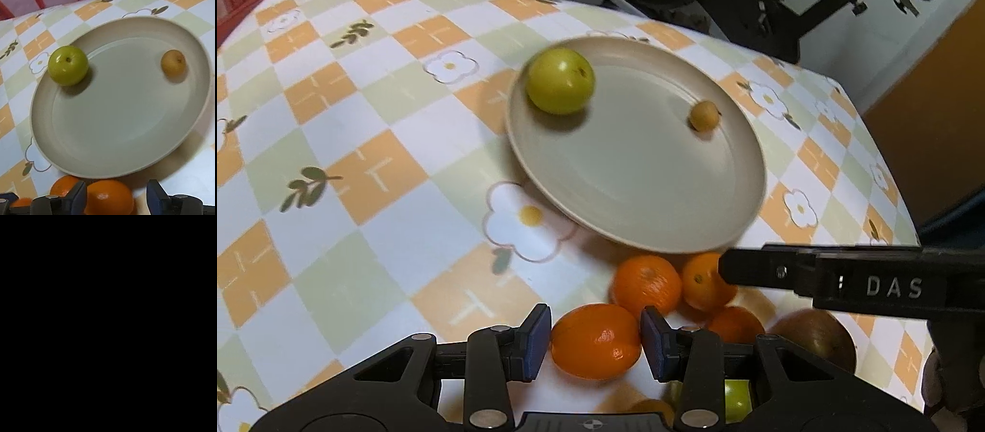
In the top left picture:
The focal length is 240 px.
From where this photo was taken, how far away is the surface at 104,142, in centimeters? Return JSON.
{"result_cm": 23.3}
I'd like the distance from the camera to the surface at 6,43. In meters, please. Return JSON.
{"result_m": 0.455}
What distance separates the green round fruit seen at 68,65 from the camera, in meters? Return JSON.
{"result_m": 0.263}
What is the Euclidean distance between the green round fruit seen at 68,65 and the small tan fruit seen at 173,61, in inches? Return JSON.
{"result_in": 4.5}
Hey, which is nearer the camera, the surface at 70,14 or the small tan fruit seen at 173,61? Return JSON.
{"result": "small tan fruit seen at 173,61"}
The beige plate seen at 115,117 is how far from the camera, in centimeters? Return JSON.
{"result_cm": 24.3}
